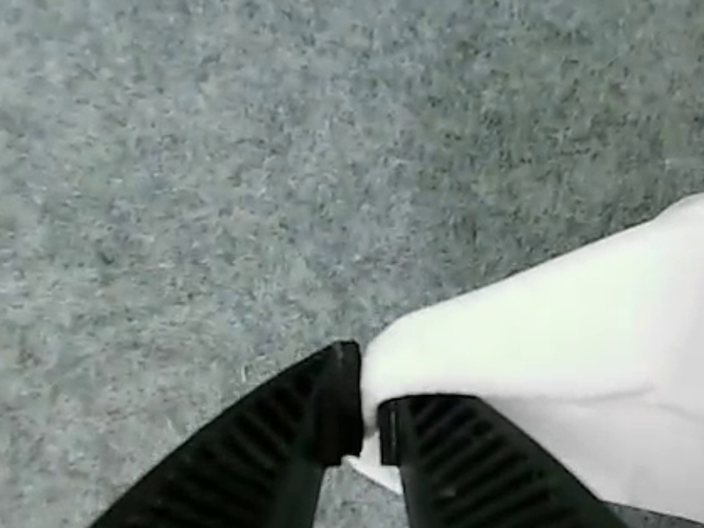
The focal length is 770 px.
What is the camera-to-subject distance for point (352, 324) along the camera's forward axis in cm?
15.8

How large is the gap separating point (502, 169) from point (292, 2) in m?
0.05

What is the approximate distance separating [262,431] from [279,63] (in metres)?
0.07

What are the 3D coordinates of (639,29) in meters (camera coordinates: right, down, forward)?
(0.054, -0.045, 0.142)

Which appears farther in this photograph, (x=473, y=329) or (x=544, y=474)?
(x=473, y=329)

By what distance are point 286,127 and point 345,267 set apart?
0.03 meters

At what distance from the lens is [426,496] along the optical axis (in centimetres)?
9.8

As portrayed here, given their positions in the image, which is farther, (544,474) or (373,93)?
(373,93)

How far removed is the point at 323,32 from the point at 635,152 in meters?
0.07

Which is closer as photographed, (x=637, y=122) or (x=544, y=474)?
(x=544, y=474)

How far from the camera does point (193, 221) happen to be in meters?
0.16

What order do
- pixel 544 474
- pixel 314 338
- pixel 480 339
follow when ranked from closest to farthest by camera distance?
1. pixel 544 474
2. pixel 480 339
3. pixel 314 338

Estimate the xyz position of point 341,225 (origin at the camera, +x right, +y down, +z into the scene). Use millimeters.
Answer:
(-2, -8, 155)

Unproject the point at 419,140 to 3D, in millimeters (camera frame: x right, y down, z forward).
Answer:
(13, -24, 150)

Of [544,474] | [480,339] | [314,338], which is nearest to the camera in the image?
[544,474]

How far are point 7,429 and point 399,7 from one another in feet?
0.39

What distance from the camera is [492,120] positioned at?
0.15 metres

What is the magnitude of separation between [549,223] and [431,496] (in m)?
0.07

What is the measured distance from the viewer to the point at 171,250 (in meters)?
0.16

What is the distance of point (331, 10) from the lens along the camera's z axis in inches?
5.79

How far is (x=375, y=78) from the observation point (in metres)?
0.15

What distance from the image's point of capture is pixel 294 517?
0.10 meters

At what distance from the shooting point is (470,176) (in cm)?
15.1
